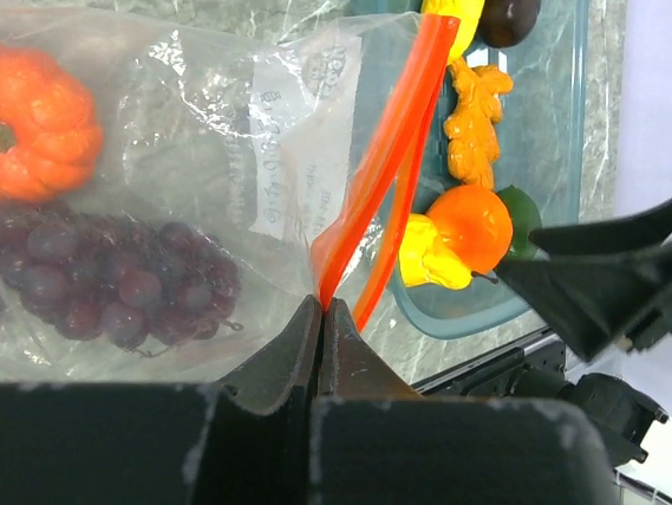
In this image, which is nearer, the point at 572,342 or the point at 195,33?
the point at 572,342

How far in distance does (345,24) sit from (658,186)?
0.552 meters

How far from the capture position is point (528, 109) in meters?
0.517

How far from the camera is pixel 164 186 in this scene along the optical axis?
312 millimetres

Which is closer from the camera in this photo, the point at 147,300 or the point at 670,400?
the point at 147,300

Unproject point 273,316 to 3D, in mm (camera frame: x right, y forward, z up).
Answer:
(-49, 368, -50)

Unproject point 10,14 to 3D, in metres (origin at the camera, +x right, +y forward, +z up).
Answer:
(-0.178, 0.254, 0.130)

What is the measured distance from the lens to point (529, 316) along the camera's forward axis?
0.575 meters

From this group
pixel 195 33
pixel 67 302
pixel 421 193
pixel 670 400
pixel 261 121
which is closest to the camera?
pixel 67 302

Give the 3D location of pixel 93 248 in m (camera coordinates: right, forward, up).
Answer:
(-0.149, 0.286, 0.002)

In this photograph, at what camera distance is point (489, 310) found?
412 mm

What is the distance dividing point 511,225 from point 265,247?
0.712ft

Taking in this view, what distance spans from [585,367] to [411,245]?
0.462 m

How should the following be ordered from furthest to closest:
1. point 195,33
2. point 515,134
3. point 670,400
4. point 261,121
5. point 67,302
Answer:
1. point 670,400
2. point 515,134
3. point 261,121
4. point 195,33
5. point 67,302

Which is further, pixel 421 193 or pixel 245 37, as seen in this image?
pixel 421 193

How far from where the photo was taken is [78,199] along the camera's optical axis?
0.924ft

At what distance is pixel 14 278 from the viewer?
26.5 centimetres

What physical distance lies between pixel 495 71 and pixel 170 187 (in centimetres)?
32.4

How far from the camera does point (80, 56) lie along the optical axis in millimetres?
274

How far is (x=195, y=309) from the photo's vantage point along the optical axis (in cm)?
31.4

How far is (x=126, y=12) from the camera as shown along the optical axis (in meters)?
0.284

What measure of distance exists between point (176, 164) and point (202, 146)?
23 mm

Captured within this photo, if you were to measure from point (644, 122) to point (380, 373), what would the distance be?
0.745 metres
